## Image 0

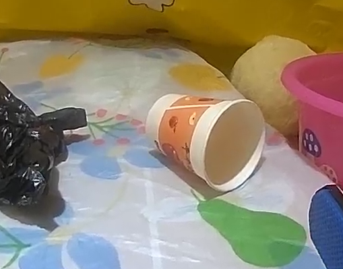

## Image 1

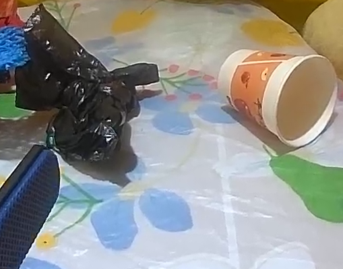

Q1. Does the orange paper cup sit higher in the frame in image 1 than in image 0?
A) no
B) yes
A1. B

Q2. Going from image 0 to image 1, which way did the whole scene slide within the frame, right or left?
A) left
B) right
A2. B

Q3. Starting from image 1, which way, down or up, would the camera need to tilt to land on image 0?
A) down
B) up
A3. B

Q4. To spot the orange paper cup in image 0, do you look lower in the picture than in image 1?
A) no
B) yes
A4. B

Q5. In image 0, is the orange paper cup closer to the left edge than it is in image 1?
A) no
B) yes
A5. B

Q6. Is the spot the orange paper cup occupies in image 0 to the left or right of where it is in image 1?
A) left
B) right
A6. A

